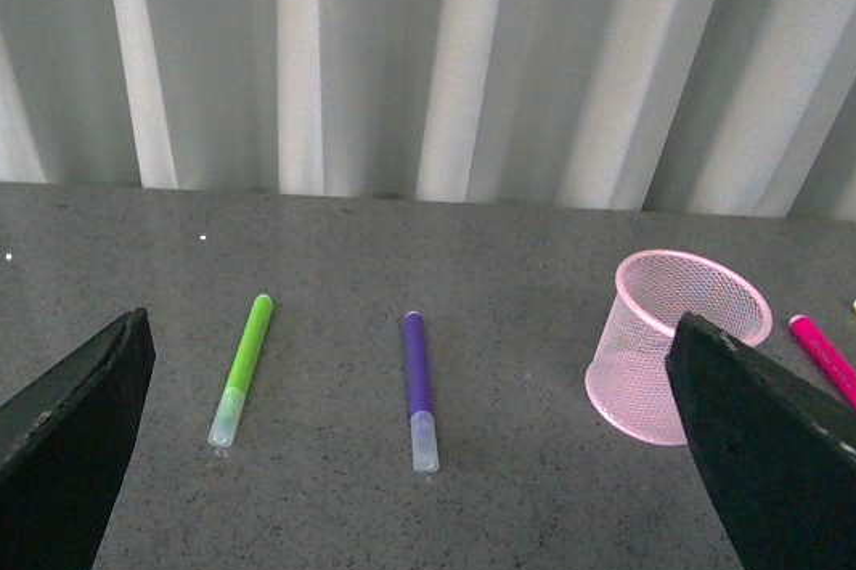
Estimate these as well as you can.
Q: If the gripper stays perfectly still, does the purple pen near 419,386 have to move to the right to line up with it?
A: No
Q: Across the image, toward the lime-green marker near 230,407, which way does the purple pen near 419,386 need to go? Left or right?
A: left
